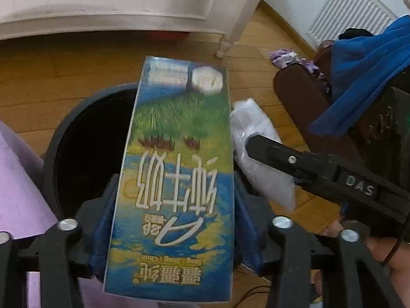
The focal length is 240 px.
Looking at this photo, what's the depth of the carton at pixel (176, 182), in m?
0.101
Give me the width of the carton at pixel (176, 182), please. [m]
0.051
